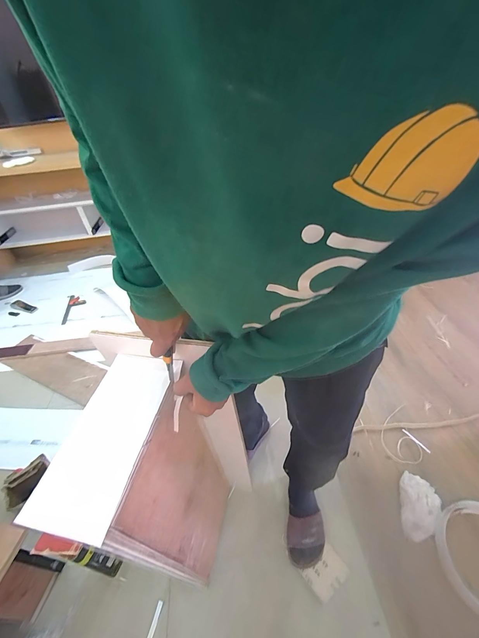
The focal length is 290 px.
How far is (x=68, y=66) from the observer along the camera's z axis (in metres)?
0.153

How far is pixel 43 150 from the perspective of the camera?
1.934 meters

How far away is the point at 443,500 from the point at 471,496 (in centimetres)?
9.0

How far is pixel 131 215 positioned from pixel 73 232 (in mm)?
2146

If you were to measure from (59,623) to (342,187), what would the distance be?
1127 millimetres

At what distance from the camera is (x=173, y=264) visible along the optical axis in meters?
0.250

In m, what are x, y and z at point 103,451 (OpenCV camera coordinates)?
(-0.191, 0.187, 0.403)

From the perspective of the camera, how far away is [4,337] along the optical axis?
1.577 meters

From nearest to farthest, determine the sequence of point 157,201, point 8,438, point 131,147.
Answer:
point 131,147
point 157,201
point 8,438

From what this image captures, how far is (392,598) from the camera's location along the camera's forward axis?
0.721 metres

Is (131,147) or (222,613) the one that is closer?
(131,147)

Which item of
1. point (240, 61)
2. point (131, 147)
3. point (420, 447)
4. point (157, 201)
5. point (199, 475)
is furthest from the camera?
point (420, 447)

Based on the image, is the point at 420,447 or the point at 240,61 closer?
the point at 240,61

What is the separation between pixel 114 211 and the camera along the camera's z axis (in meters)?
0.310

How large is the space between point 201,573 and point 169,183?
84.7cm

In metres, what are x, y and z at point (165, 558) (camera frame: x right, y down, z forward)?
(-0.127, 0.411, 0.493)

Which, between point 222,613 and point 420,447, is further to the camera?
point 420,447

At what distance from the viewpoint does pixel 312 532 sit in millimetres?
794

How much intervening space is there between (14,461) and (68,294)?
110.5 centimetres

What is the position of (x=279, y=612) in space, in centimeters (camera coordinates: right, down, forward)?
(9.9, 73.4, 71.9)

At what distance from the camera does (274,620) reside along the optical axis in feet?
2.328

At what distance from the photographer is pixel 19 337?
1579 millimetres

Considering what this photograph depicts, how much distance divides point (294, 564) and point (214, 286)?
870 millimetres
